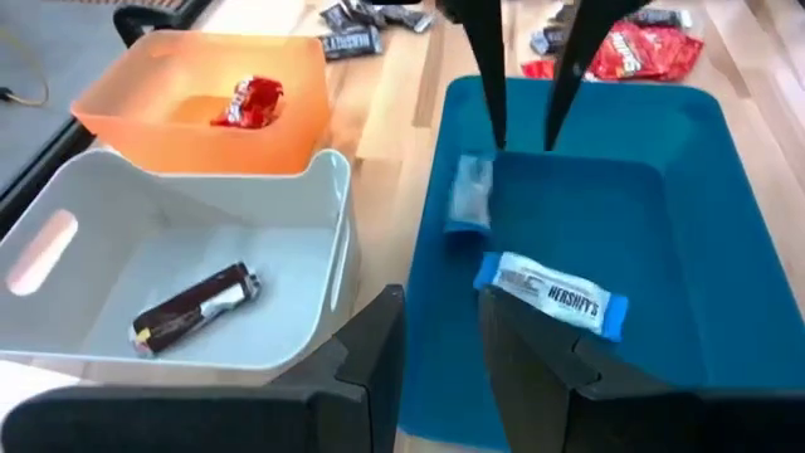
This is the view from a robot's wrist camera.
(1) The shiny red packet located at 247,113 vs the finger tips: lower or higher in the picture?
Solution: Higher
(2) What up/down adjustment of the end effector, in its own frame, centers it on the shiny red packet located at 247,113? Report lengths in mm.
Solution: Up 30 millimeters
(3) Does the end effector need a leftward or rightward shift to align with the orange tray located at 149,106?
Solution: Left
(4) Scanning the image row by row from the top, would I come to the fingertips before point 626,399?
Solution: Yes
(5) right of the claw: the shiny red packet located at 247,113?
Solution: No
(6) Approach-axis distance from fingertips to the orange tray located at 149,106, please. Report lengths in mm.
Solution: Approximately 310 millimeters
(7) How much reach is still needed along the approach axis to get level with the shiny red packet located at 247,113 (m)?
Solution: Approximately 0.275 meters
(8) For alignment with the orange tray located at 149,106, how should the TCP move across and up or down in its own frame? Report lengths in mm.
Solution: Left 260 millimeters and up 35 millimeters
